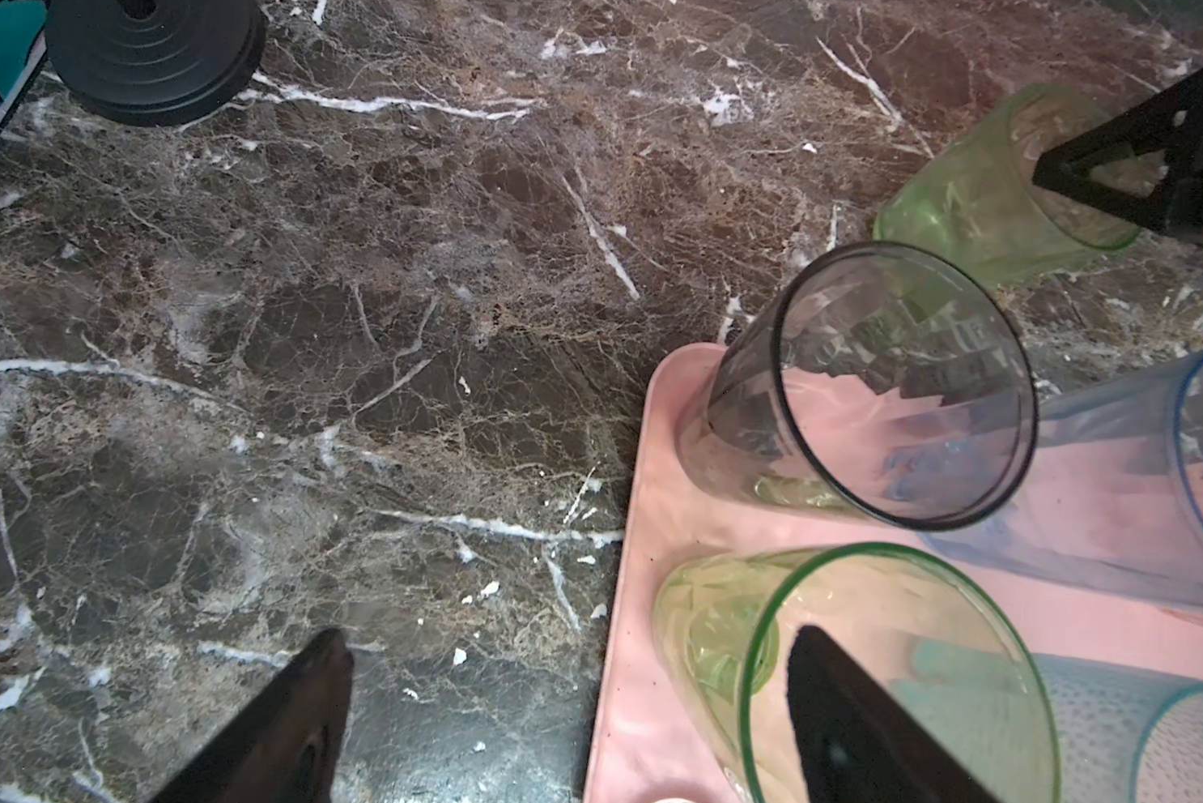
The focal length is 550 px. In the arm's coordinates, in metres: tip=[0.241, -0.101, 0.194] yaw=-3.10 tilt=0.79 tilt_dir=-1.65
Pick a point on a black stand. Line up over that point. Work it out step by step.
Black stand: at (155, 25)
Where the gripper would land: (510, 579)
Gap right in the image ~ -0.209 m
Gap up in the image ~ 0.278 m
Image right, in the arm's axes = (cos(yaw), sin(yaw)) = (cos(-3.10), sin(-3.10)) = (-0.999, -0.042)
Image up, in the arm's axes = (-sin(yaw), cos(yaw)) = (0.042, -0.999)
Move = gap right * image right + gap up * image up = -0.209 * (-0.999, -0.042) + 0.278 * (0.042, -0.999) = (0.220, -0.269) m
Target = tip + move = (0.241, -0.101) + (0.220, -0.269) = (0.461, -0.370) m
Distance to move = sqrt(0.220**2 + (-0.269)**2) = 0.348 m
Lined up before the move (within 0.02 m)? 0.348 >= 0.02, so no
